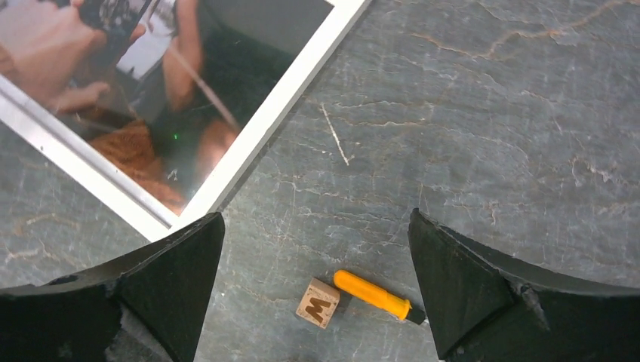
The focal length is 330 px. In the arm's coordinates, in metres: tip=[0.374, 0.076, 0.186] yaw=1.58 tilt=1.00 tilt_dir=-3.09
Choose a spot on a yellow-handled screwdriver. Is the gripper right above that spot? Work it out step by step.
Yellow-handled screwdriver: pixel (347, 282)
Going straight down, the gripper lands at: (328, 218)
Gap right in the picture ~ 0.018 m
Gap up in the picture ~ -0.058 m
Picture right, in the arm's axes = (cos(yaw), sin(yaw)) = (cos(1.58), sin(1.58)) = (-0.009, 1.000)
Picture up, in the arm's axes = (-sin(yaw), cos(yaw)) = (-1.000, -0.009)
Move = gap right * picture right + gap up * picture up = 0.018 * (-0.009, 1.000) + (-0.058) * (-1.000, -0.009) = (0.058, 0.019) m
New position = tip + move = (0.374, 0.076) + (0.058, 0.019) = (0.432, 0.095) m
Length of the move = sqrt(0.058**2 + 0.019**2) = 0.061 m
Lined up (within 0.02 m)? 0.061 >= 0.02, so no
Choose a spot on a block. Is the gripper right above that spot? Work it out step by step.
Block: pixel (321, 298)
Going straight down, the gripper lands at: (328, 218)
Gap right in the picture ~ -0.006 m
Gap up in the picture ~ -0.070 m
Picture right, in the arm's axes = (cos(yaw), sin(yaw)) = (cos(1.58), sin(1.58)) = (-0.009, 1.000)
Picture up, in the arm's axes = (-sin(yaw), cos(yaw)) = (-1.000, -0.009)
Move = gap right * picture right + gap up * picture up = -0.006 * (-0.009, 1.000) + (-0.070) * (-1.000, -0.009) = (0.070, -0.005) m
New position = tip + move = (0.374, 0.076) + (0.070, -0.005) = (0.444, 0.071) m
Length of the move = sqrt(0.070**2 + (-0.005)**2) = 0.070 m
Lined up (within 0.02 m)? 0.070 >= 0.02, so no
